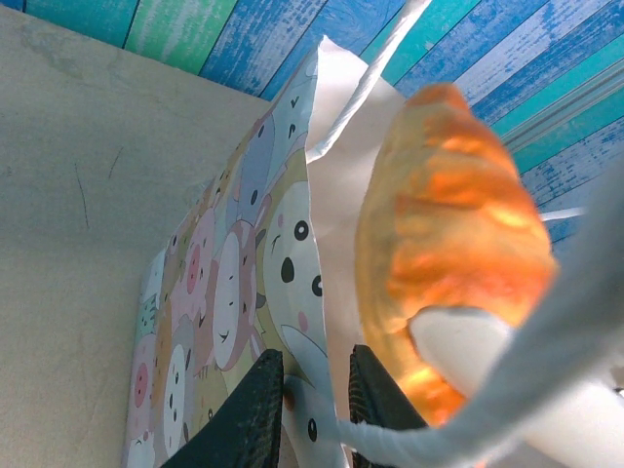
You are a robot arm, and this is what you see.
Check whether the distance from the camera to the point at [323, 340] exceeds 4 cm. Yes.
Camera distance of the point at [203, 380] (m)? Estimated at 0.148 m.
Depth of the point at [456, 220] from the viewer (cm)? Around 11.3 cm.
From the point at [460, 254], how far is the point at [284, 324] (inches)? Just about 2.1 in.
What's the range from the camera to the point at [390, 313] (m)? Roughly 0.114 m.
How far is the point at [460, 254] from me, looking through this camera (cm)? It's about 11.1 cm away.
